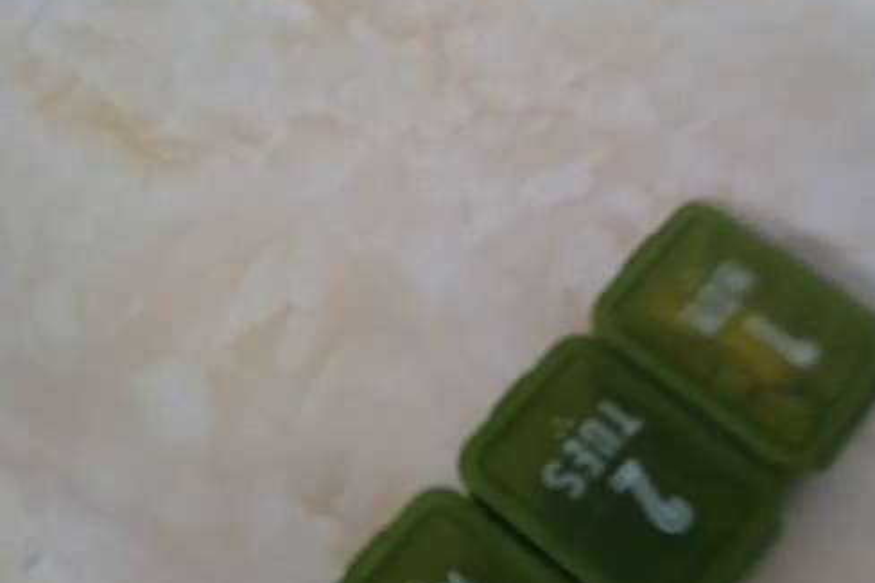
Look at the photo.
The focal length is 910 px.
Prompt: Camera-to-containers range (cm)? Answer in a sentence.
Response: The containers appear at a camera distance of 12.1 centimetres.

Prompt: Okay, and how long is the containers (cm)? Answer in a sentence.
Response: Lengthwise, the containers comes in at around 4.1 centimetres.

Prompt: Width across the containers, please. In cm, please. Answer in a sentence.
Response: In reality, the containers are 2.8 centimetres wide.

